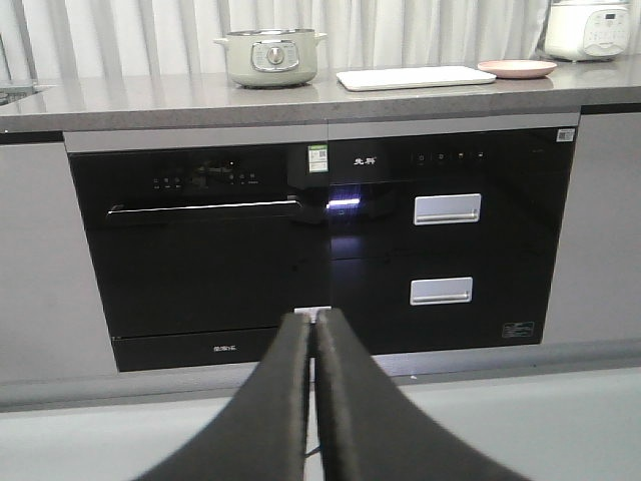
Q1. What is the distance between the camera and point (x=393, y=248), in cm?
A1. Estimated at 126.0cm.

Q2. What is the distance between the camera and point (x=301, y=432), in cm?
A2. Estimated at 7.5cm.

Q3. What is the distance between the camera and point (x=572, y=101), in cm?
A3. Estimated at 112.1cm.

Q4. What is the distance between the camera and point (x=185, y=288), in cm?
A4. Estimated at 125.6cm.

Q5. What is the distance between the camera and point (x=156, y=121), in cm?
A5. Estimated at 108.9cm.

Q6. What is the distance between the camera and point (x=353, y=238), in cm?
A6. Estimated at 124.1cm.

